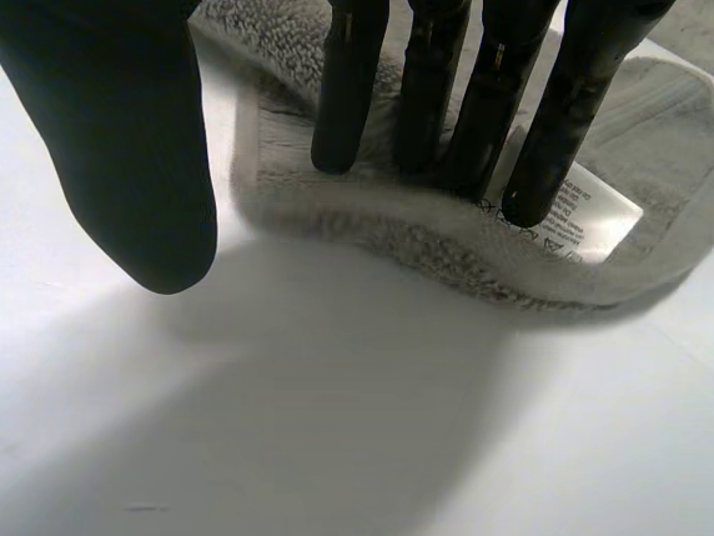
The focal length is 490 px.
Depth of the surface at 690,8 from the viewer? A rough figure will do.

558 millimetres

Tell me the distance between the camera and the surface at 674,455. A rough figure will do.

257 millimetres

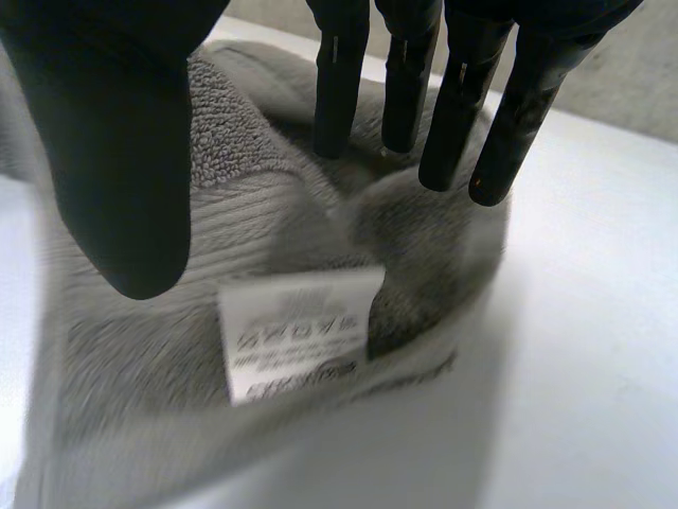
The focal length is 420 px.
Depth of the surface at 603,291 from the viewer? A rough figure will do.

339 millimetres

Tell me the distance between the camera and the surface at 630,427. A rough figure will do.

256 millimetres

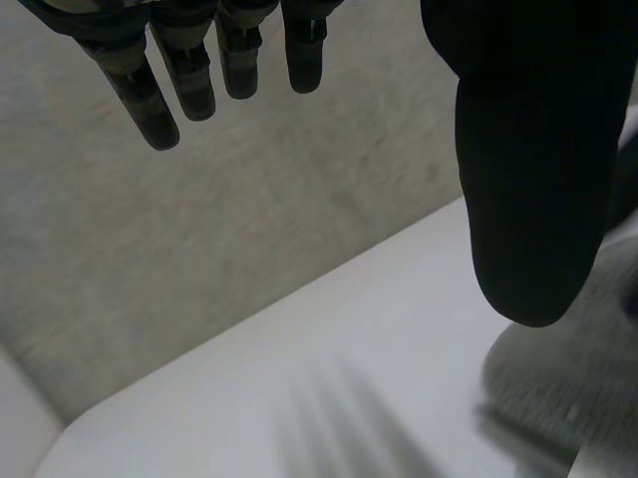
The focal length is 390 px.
Depth of the surface at 236,298 from the viewer? A rough figure will do.

687 millimetres

Tell me the distance between the camera and the surface at 284,308. A rough figure will do.

657 millimetres

